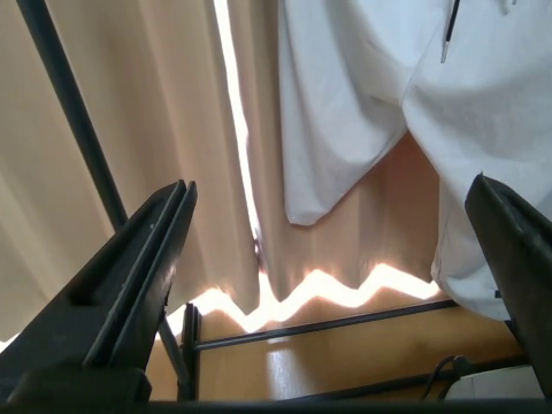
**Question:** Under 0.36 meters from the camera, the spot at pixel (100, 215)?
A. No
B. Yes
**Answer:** A

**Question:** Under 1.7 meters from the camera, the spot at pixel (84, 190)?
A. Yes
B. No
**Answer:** A

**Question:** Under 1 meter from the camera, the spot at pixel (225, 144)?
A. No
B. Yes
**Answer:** B

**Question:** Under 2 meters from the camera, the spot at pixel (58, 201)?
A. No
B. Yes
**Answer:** B

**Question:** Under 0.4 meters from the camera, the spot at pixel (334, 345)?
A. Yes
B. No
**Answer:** B

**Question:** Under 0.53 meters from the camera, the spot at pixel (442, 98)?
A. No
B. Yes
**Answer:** B

